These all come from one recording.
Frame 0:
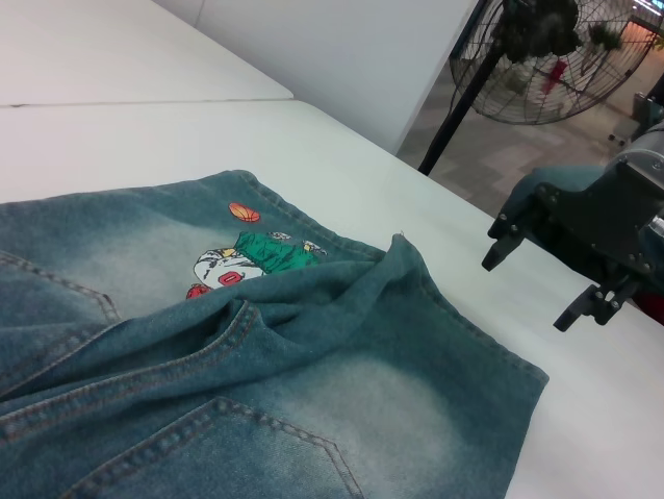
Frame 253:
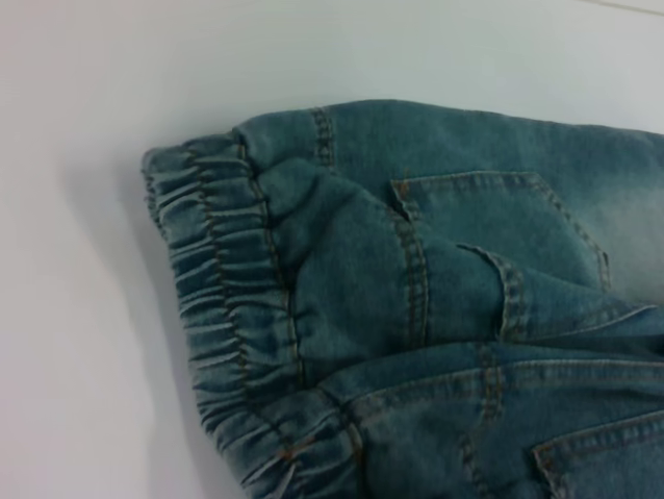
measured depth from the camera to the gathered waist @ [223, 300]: 25 centimeters
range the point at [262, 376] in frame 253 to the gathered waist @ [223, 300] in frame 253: 3 centimeters
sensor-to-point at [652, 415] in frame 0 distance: 54 centimeters
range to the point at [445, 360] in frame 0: 47 centimeters
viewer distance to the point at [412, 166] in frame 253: 33 centimeters
